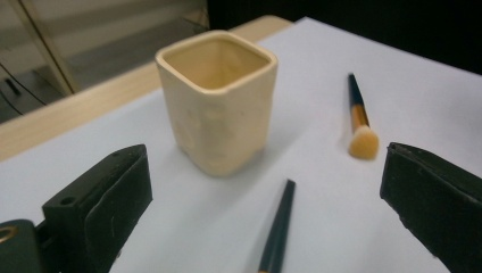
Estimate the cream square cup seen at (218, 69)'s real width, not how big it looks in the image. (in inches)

3.9 in.

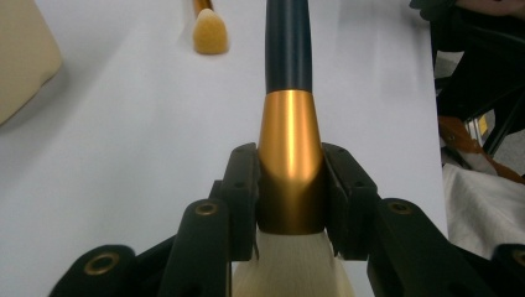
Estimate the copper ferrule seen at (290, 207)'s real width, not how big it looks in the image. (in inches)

0.7 in.

